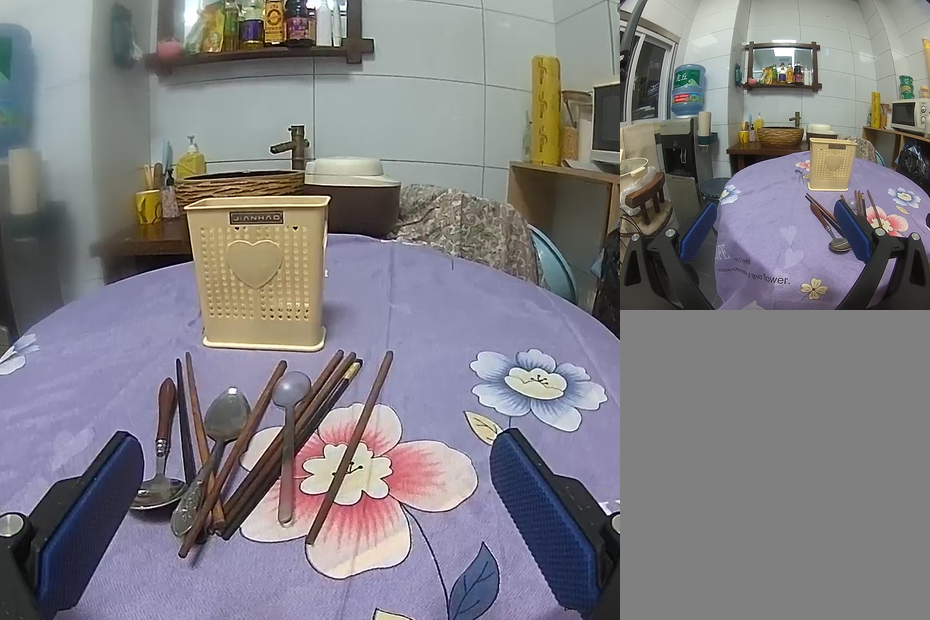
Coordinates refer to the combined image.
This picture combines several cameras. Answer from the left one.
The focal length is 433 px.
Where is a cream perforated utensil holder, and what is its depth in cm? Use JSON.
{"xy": [259, 272], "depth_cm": 42.8}
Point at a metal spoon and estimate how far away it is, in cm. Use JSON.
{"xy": [215, 433], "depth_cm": 31.8}
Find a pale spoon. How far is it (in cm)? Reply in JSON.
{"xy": [288, 440], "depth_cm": 30.8}
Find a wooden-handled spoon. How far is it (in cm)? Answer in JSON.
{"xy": [160, 451], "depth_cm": 29.9}
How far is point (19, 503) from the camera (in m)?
0.23
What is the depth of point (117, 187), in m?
1.20
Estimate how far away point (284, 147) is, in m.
1.27
